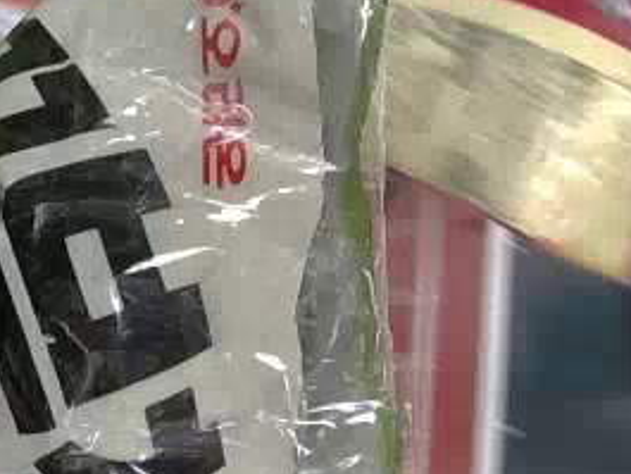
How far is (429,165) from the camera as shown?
32.9 centimetres

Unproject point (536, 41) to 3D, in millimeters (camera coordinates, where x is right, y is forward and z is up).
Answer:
(71, 320, 64)

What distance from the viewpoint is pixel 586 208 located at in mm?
335

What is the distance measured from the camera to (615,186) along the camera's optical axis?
33.6 cm

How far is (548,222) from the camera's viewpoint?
0.334m

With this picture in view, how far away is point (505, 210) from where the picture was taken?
0.332m

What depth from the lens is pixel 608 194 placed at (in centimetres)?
33.6

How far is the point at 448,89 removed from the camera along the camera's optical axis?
318 mm

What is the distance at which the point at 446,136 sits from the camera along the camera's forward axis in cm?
32.3

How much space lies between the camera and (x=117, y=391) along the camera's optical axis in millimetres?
145
